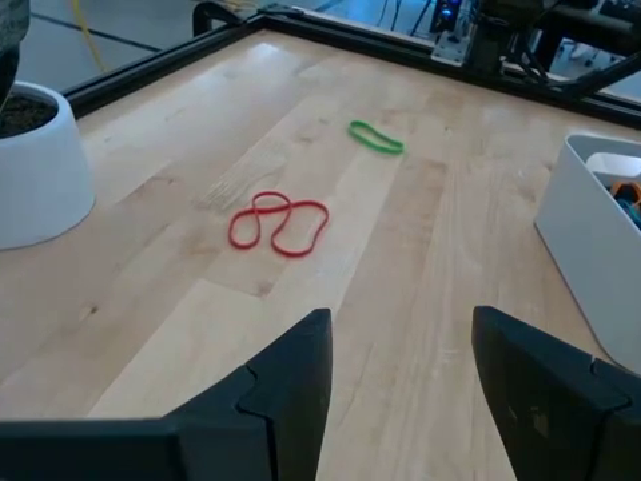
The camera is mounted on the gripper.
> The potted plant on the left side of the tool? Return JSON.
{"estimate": true}
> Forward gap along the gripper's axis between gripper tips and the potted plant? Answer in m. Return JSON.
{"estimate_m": 0.150}
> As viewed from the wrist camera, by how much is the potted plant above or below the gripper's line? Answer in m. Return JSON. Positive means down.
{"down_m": -0.005}
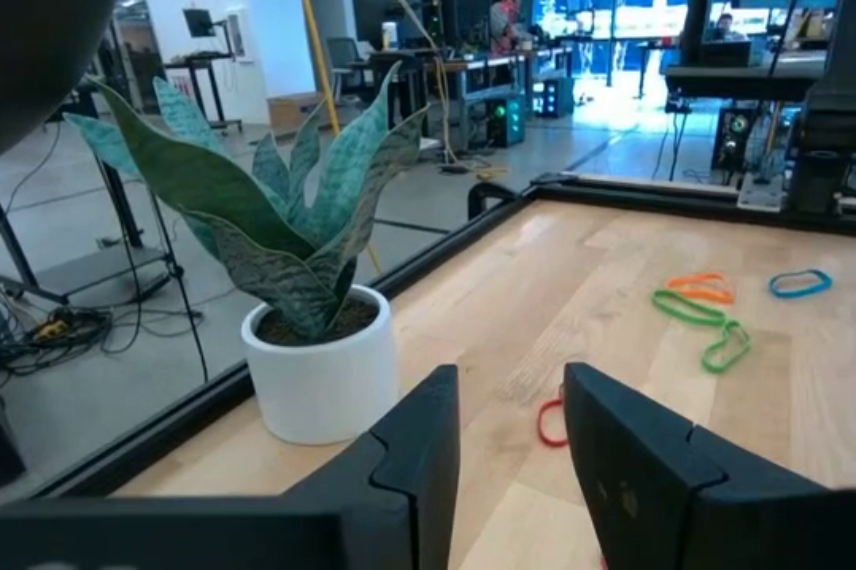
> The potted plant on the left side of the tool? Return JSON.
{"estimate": true}
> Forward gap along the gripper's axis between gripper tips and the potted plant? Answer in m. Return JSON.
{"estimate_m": 0.176}
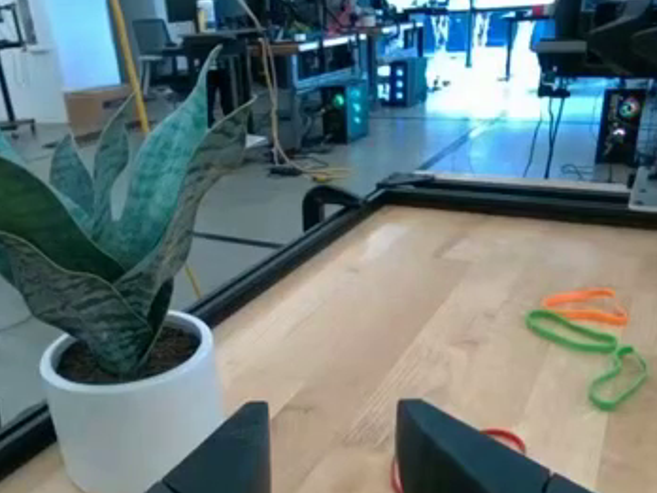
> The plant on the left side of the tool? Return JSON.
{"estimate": true}
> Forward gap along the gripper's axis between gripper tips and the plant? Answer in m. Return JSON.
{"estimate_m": 0.177}
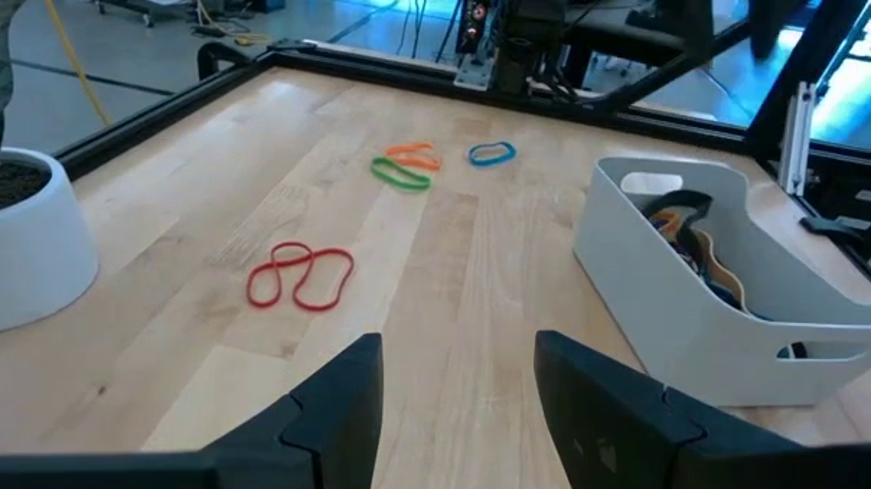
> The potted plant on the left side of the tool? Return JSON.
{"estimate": true}
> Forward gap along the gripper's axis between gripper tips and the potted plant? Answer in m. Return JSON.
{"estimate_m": 0.145}
